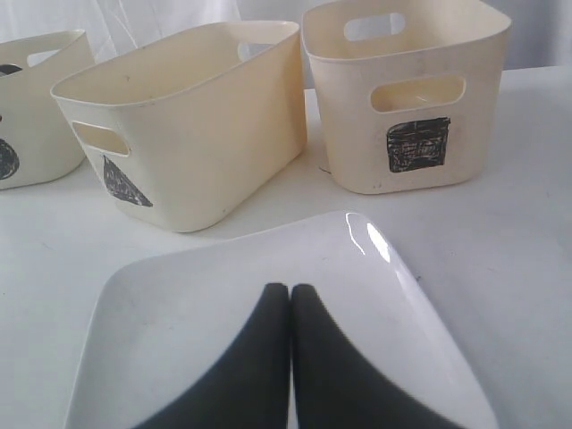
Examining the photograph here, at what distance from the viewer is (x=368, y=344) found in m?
0.309

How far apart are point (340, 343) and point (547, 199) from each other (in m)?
0.395

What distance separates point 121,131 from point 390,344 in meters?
0.274

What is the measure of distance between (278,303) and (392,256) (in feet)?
0.900

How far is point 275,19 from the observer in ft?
2.435

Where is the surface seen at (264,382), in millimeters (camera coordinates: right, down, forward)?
(-3, 30, 71)

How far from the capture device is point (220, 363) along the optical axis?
79 millimetres

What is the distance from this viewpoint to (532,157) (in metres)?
0.465

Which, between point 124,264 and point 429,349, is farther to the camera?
point 124,264

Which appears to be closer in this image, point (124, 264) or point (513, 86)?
point (124, 264)

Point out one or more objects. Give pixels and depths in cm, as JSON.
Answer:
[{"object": "white square plate", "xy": [180, 305], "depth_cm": 37.1}]

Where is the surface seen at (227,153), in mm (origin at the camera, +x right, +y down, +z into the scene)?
(-56, -44, 429)

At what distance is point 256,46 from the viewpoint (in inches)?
21.96

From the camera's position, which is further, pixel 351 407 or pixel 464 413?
pixel 464 413

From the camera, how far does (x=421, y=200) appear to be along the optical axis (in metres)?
0.435

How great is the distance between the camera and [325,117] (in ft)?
1.342

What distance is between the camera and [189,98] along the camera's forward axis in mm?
369

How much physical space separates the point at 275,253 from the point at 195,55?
1.022ft
